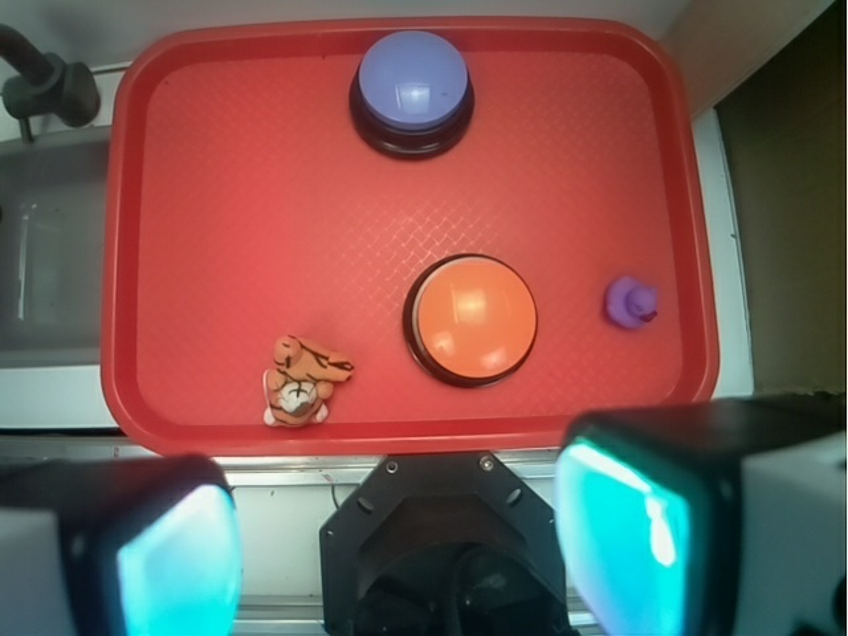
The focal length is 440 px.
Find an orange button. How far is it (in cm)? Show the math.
Pixel: (473, 318)
Opposite edges: (441, 262), (500, 379)
Size in the image = sqrt((500 - 441)^2 + (379 - 262)^2) = 131 px
Actual size: about 8.0 cm
Distance = focal length * actual size / size in the image = 440 * 8.0 / 131 = 26.9 cm
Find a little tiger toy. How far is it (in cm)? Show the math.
Pixel: (304, 379)
Opposite edges: (288, 425), (318, 346)
Size in the image = sqrt((318 - 288)^2 + (425 - 346)^2) = 85 px
Actual size: about 5.4 cm
Distance = focal length * actual size / size in the image = 440 * 5.4 / 85 = 28.0 cm
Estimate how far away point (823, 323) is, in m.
0.261
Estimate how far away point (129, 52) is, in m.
0.319
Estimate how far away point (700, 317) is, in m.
0.290
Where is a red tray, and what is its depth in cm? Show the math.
Pixel: (240, 199)
Opposite edges: (106, 246), (703, 225)
Size in the image = sqrt((703 - 106)^2 + (246 - 225)^2) = 597 px
Actual size: about 41.2 cm
Distance = focal length * actual size / size in the image = 440 * 41.2 / 597 = 30.4 cm
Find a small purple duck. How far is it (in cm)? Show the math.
Pixel: (630, 301)
Opposite edges: (604, 303), (656, 303)
Size in the image = 656 - 604 = 52 px
Actual size: about 3.4 cm
Distance = focal length * actual size / size in the image = 440 * 3.4 / 52 = 28.8 cm
